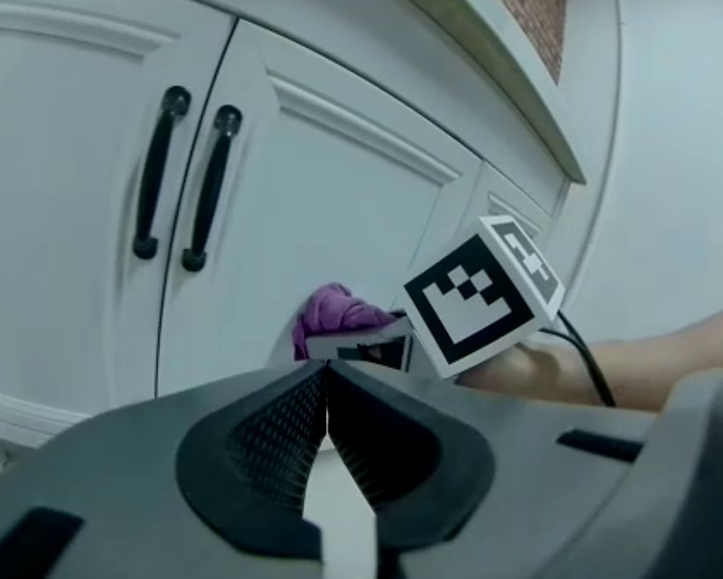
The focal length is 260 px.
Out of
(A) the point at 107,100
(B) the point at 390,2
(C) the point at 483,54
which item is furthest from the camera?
(C) the point at 483,54

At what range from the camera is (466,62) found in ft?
0.654

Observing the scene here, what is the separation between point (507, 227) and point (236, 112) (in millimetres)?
187

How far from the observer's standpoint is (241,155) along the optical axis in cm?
15.0

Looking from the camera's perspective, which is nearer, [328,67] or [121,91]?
[121,91]

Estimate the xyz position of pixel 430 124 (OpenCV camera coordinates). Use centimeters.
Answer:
(7.1, -15.4, 21.5)

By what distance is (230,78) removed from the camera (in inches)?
4.71

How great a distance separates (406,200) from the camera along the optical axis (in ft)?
0.814

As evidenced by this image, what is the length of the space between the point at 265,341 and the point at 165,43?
25.9 centimetres

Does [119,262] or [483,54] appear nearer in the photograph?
[119,262]

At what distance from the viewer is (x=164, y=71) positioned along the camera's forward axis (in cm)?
9.7

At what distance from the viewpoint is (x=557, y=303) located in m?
0.130

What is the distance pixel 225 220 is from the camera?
6.58 inches

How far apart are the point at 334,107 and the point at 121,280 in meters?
0.213

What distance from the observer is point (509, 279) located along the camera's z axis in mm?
122

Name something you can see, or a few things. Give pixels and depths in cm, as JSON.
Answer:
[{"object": "handles", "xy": [212, 189], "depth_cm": 13.3}, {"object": "cloth", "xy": [335, 315], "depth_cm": 22.2}]

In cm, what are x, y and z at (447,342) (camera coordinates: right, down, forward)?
(4.5, 2.9, 13.9)

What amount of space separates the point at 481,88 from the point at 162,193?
1.080 feet
